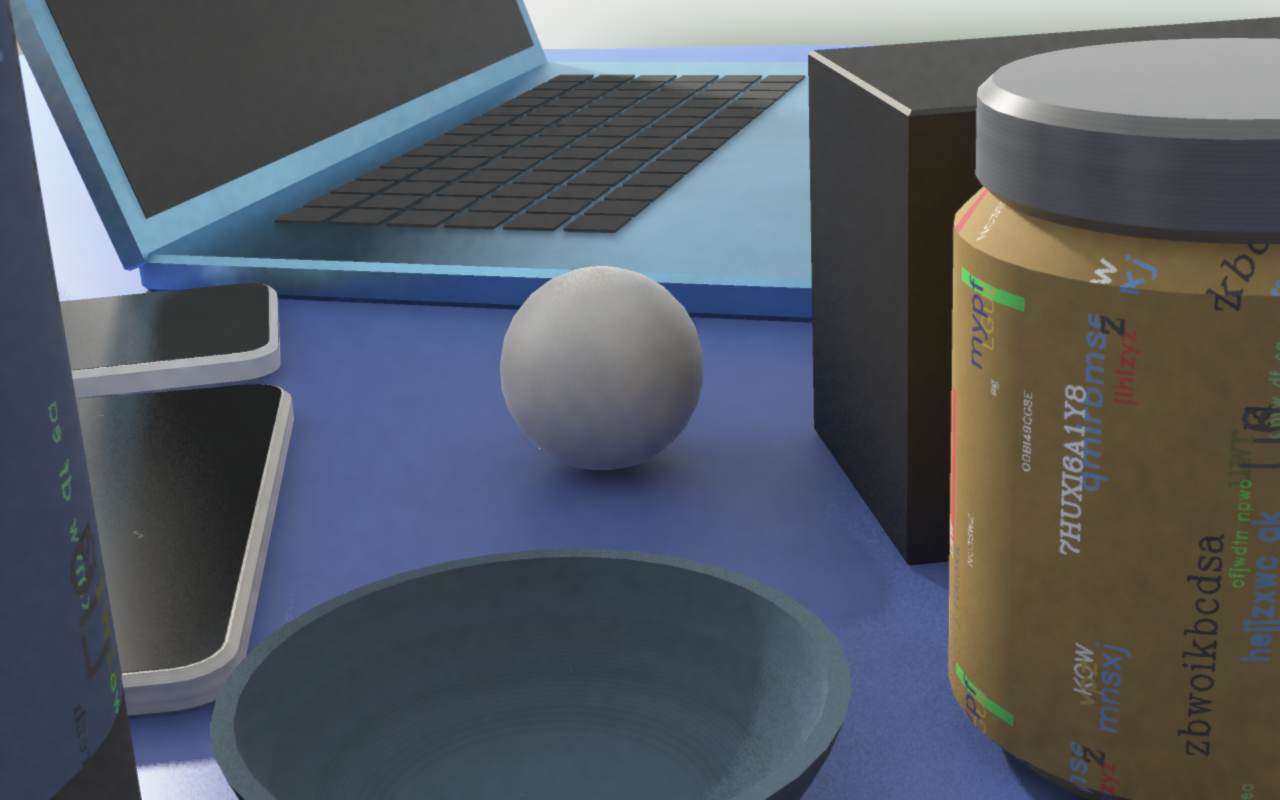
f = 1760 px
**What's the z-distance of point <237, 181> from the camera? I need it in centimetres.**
I'd estimate 56.7 cm.

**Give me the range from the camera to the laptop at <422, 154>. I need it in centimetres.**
Maybe 62.8 cm.

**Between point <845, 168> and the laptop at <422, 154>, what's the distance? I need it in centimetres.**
Just about 31.7 cm.

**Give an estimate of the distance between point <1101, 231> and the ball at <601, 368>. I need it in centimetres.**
~14.4 cm

